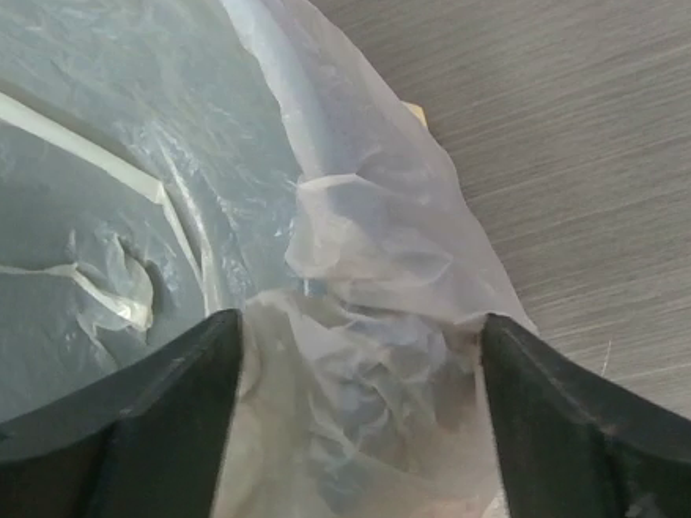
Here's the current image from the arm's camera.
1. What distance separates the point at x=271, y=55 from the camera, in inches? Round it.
That's 6 inches.
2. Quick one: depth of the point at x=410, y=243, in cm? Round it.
Estimated at 14 centimetres.
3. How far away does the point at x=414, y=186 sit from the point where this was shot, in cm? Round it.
Close to 15 centimetres.
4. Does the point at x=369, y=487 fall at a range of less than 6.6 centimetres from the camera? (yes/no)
No.
